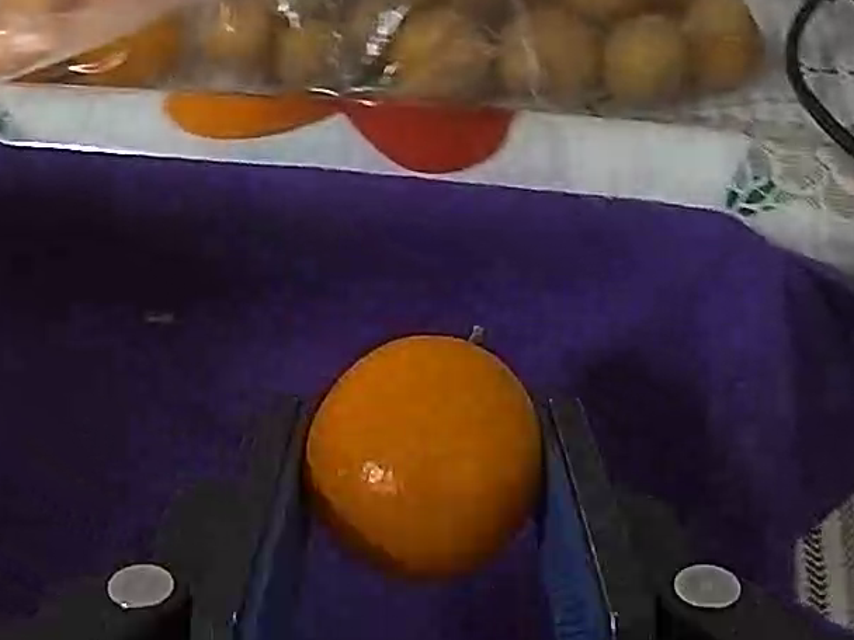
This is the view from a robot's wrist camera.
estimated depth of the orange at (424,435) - 10.1 cm
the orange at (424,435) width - 3.0 cm
